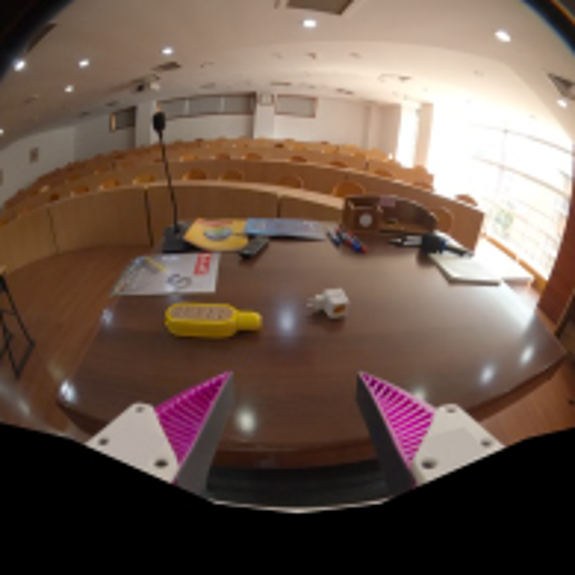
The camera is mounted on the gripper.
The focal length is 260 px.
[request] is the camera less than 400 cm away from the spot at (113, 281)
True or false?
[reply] true
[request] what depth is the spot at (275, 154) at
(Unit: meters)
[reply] 4.365 m
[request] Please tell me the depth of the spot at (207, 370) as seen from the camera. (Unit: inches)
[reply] 15.4 in
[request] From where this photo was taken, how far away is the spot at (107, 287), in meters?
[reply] 2.098 m
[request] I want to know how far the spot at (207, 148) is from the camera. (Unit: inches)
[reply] 181.6 in
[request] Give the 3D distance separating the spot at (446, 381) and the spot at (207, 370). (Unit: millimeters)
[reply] 411 mm
